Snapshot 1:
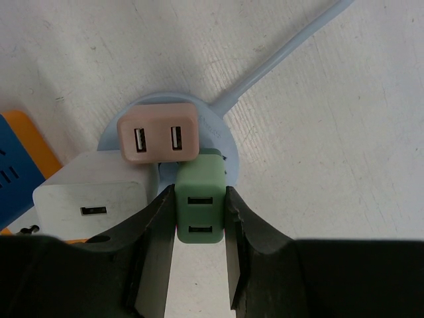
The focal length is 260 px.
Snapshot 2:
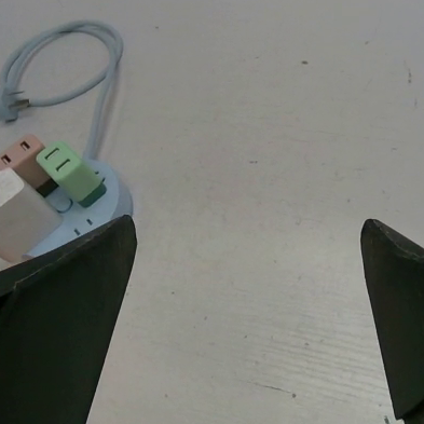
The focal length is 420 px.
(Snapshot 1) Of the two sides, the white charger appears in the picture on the left.
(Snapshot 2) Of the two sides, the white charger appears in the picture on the left.
